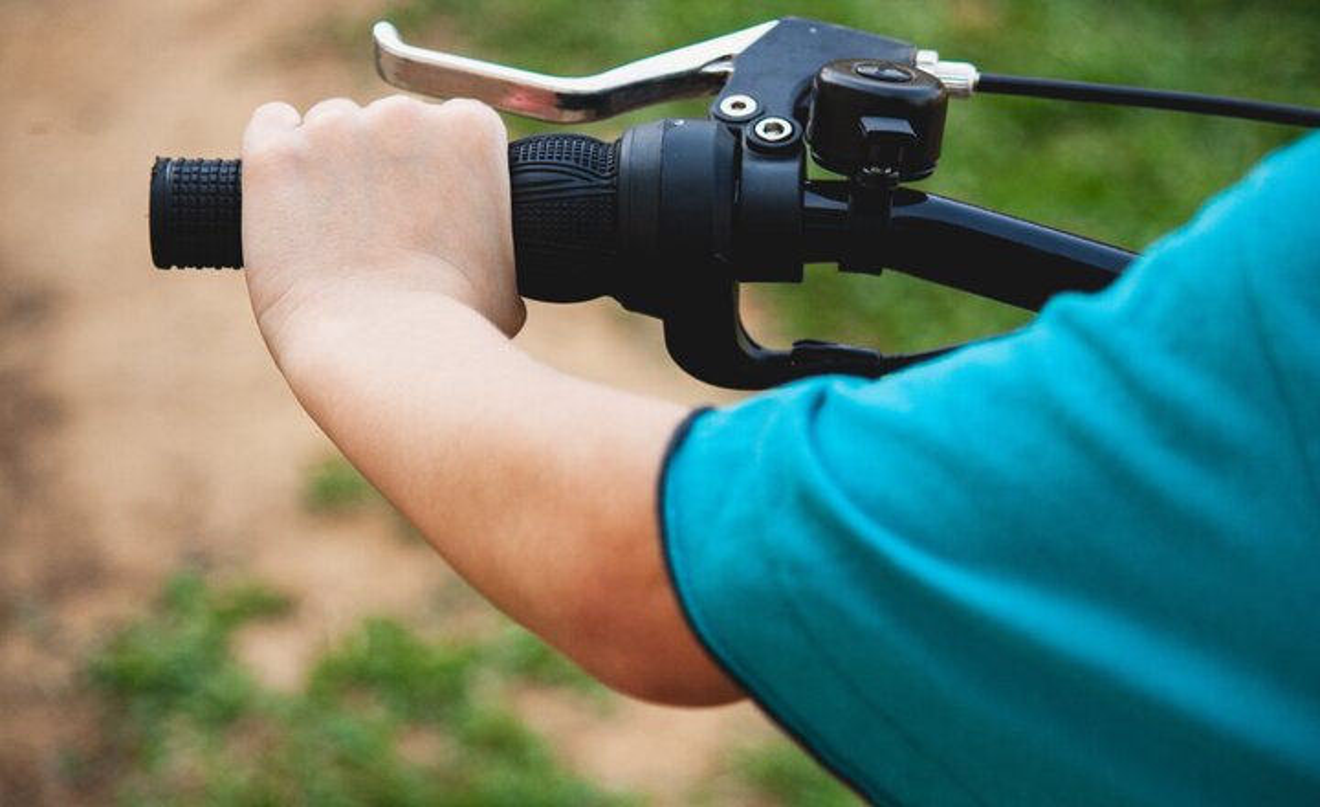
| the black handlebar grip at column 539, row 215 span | 11 cm |
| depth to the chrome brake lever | 66 cm |
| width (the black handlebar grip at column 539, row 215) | 4 cm |
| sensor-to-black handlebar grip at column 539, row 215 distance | 63 cm |
